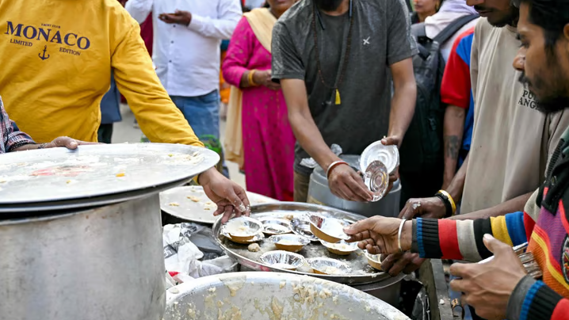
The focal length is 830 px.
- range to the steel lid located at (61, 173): 1.4 m
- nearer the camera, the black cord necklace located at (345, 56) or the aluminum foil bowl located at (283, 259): The aluminum foil bowl
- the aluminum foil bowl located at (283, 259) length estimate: 0.1 m
